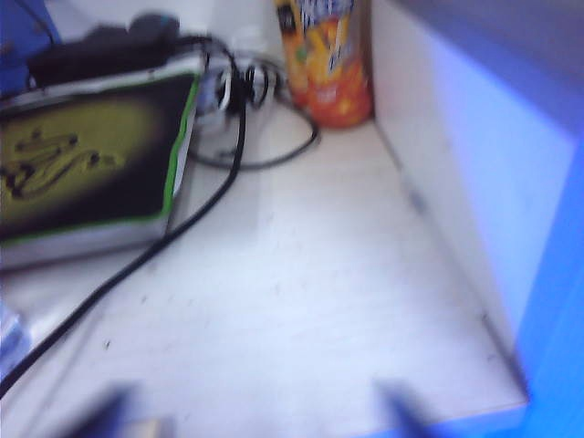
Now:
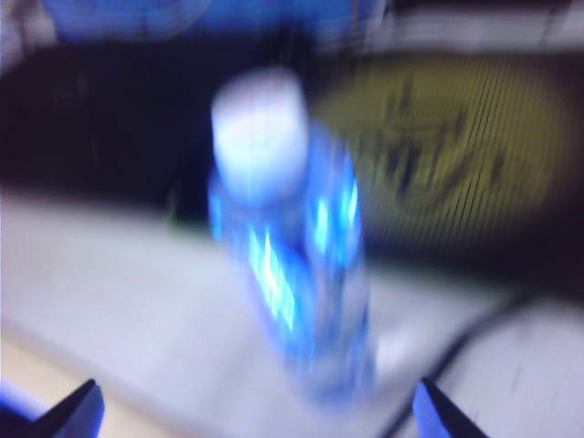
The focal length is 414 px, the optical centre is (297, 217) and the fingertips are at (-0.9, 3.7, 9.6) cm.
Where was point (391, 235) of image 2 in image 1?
[5, 222]
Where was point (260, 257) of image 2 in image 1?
out of view
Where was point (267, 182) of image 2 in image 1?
out of view
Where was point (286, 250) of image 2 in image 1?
out of view
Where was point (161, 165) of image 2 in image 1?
out of view
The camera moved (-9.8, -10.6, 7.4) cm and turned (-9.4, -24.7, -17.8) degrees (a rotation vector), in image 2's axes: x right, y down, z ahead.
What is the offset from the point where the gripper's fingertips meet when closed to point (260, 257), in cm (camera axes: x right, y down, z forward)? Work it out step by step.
In image 1: out of view, so can't triangulate
Depth ≈ 16.8 cm
Right of the camera = (x - centre x) × depth / focal length = (260 - 297) × 16.8 / 414 = -1.5 cm
Down from the camera = (y - centre y) × depth / focal length = (257 - 217) × 16.8 / 414 = 1.6 cm
Offset = (right, down, depth) - fingertips = (-1.5, 1.6, 16.8) - (-0.9, 3.7, 9.6) = (-0.6, -2.1, 7.2) cm
Between the fingers? no
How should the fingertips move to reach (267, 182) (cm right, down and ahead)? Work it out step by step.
In image 1: out of view, so can't triangulate
Depth ≈ 15.5 cm
Right of the camera = (x - centre x) × depth / focal length = (267 - 297) × 15.5 / 414 = -1.1 cm
Down from the camera = (y - centre y) × depth / focal length = (182 - 217) × 15.5 / 414 = -1.3 cm
Offset = (right, down, depth) - fingertips = (-1.1, -1.3, 15.5) - (-0.9, 3.7, 9.6) = (-0.2, -5.0, 5.9) cm
Between the fingers? no
